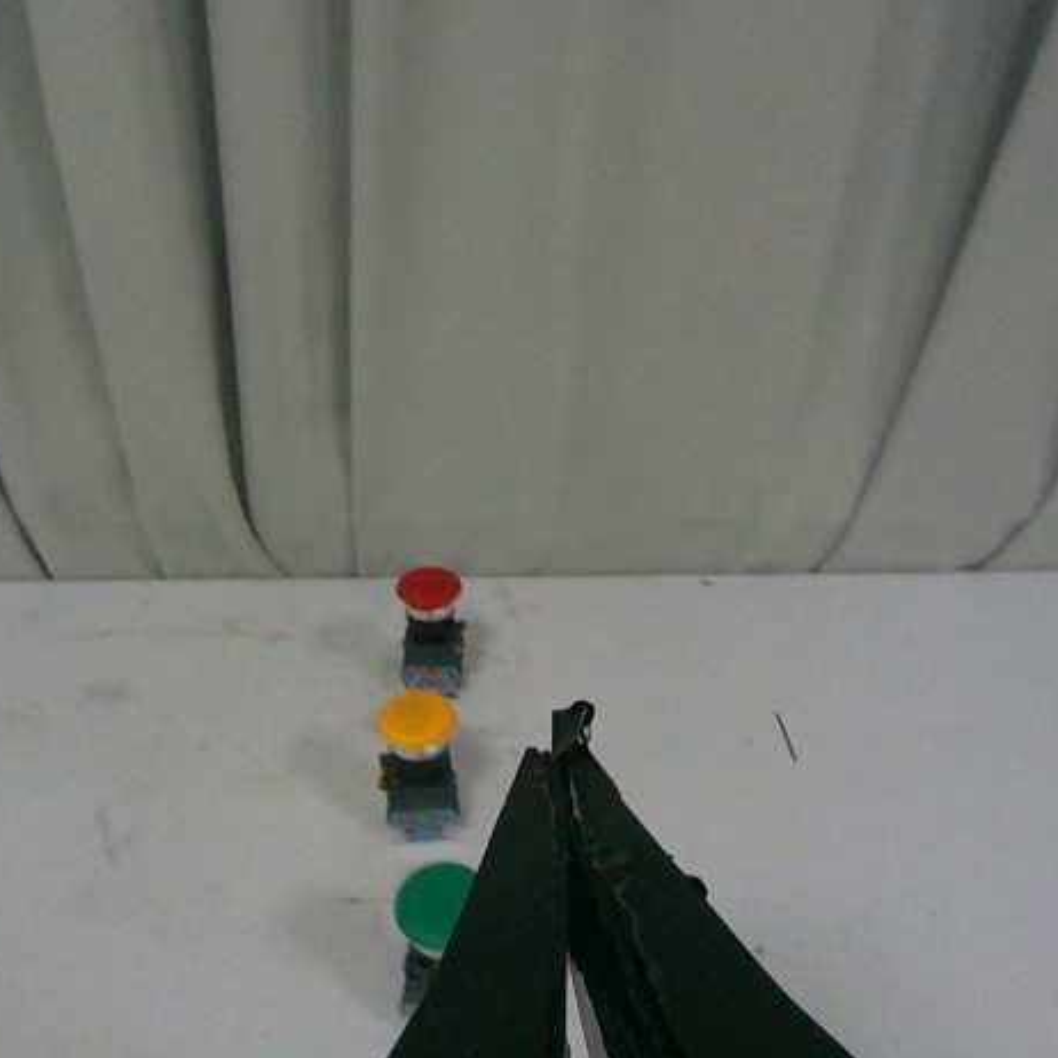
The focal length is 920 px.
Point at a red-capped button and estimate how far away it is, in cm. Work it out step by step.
Position in the image: (429, 589)
Edge pixels: (397, 589), (461, 589)
Size in the image = 461 - 397 = 64 px
Physical size ≈ 3.7 cm
Distance from the camera = focal length · physical size / size in the image = 920 · 3.7 / 64 = 53.2 cm
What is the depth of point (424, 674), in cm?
54.8
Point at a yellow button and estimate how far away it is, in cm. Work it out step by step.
Position in the image: (420, 720)
Edge pixels: (379, 720), (456, 720)
Size in the image = 456 - 379 = 77 px
Physical size ≈ 3.7 cm
Distance from the camera = focal length · physical size / size in the image = 920 · 3.7 / 77 = 44.2 cm
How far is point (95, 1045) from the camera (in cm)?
38.1
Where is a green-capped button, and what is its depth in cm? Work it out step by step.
Position in the image: (433, 894)
Edge pixels: (412, 942), (446, 864)
Size in the image = √((446 - 412)² + (942 - 864)²) = 85 px
Physical size ≈ 3.2 cm
Distance from the camera = focal length · physical size / size in the image = 920 · 3.2 / 85 = 34.6 cm
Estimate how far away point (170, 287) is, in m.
0.51
